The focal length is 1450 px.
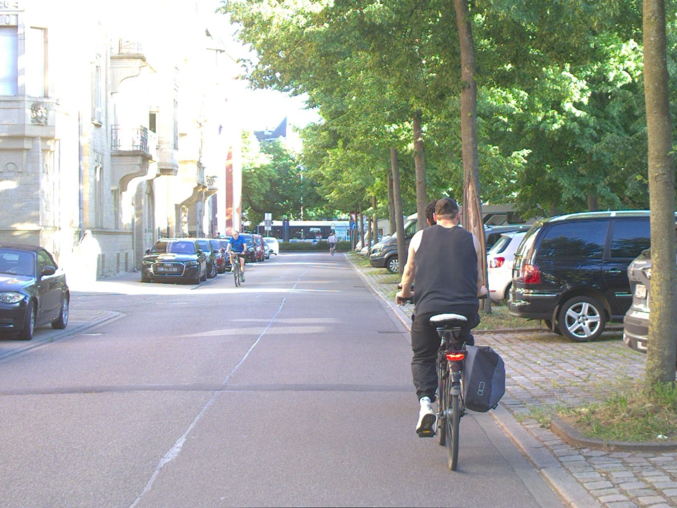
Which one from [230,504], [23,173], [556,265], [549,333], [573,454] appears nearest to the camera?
[230,504]

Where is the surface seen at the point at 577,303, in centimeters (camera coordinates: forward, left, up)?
(1955, -322, -67)

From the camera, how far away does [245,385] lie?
14.3m

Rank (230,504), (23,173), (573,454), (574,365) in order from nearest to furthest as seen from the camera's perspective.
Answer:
(230,504) < (573,454) < (574,365) < (23,173)

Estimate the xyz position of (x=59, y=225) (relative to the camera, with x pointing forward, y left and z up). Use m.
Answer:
(41.73, 8.03, 0.80)

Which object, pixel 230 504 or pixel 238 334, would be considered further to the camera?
pixel 238 334

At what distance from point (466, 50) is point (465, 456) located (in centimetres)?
1503

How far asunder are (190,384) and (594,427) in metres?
5.08

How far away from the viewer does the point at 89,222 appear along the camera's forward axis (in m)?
46.9

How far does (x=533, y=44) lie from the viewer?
23062mm

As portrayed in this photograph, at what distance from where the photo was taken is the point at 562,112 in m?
41.4

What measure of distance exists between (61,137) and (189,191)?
3240 centimetres

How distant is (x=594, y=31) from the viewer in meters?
20.8

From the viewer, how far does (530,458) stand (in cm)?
970

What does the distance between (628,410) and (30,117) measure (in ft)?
107

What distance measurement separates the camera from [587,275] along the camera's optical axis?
64.2 ft

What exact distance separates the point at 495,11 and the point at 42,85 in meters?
21.4

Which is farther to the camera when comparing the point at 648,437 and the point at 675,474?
the point at 648,437

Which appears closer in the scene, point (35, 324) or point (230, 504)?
point (230, 504)

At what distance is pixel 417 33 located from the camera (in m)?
25.6

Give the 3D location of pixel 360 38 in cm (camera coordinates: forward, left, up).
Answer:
(2189, -33, 323)

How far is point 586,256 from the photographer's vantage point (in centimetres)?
1963

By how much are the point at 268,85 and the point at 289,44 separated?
126 cm
